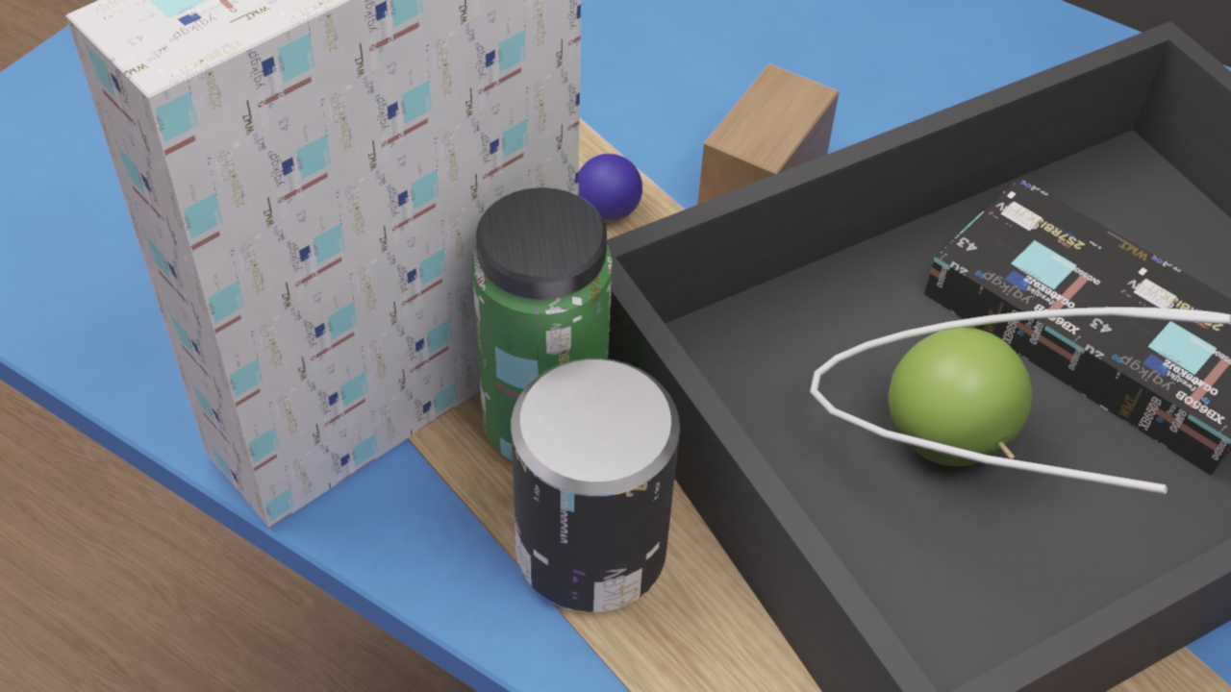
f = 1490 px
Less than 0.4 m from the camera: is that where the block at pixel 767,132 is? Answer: No.
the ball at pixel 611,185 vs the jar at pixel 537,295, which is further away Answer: The ball.
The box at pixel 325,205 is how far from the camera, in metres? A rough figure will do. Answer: Approx. 0.62 m.
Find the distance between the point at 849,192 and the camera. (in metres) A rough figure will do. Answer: Approx. 0.83 m.
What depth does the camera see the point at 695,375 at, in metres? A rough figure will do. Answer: Approx. 0.71 m.
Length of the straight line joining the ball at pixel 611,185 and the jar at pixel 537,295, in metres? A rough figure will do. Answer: Approx. 0.20 m.
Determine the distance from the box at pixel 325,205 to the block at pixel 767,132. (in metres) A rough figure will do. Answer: Approx. 0.31 m.
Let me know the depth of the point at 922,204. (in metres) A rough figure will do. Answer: Approx. 0.87 m.
